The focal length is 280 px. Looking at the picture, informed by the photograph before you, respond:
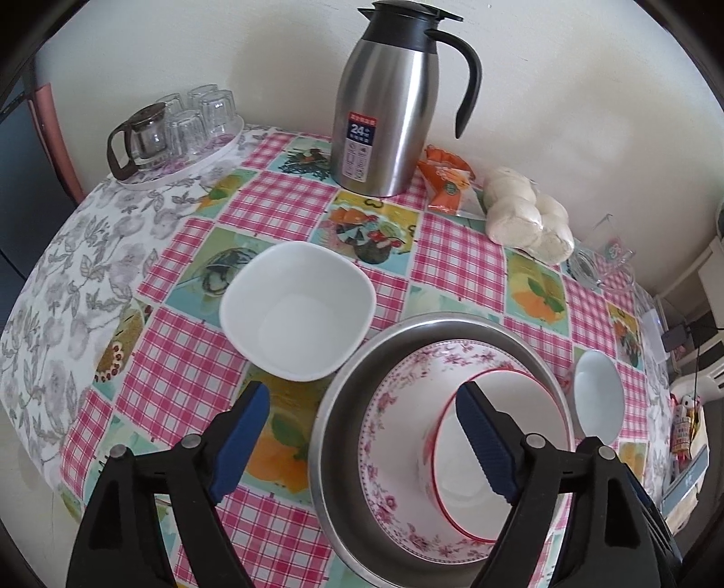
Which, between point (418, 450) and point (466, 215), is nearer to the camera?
point (418, 450)

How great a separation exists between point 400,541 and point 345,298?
198mm

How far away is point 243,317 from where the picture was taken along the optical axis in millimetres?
213

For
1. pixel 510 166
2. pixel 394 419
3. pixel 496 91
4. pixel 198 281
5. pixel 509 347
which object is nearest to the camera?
pixel 394 419

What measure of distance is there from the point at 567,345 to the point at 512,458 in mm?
329

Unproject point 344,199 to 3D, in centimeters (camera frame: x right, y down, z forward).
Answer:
(-2.2, -15.0, 35.3)

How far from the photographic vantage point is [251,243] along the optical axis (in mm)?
299

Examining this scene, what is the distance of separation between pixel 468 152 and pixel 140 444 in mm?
623

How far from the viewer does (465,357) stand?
0.224 meters

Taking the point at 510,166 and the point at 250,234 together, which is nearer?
the point at 250,234

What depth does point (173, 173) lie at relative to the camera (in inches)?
12.90

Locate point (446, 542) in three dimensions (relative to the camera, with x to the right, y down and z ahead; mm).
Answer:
(63, 171, 144)

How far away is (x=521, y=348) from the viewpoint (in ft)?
0.737

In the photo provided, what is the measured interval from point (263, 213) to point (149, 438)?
286 mm

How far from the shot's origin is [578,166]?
339mm

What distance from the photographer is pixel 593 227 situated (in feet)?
1.377

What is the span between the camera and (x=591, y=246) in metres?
0.327

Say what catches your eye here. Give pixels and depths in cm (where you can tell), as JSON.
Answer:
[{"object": "steel basin", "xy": [337, 407], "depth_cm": 17.4}, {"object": "pale blue round bowl", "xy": [597, 398]}, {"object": "floral plate", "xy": [389, 434], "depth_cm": 18.9}, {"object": "steel thermos jug", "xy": [389, 104], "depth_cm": 24.9}, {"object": "red-rimmed white bowl", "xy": [469, 473], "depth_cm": 18.8}, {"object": "orange snack packet", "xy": [445, 178], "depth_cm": 34.1}]
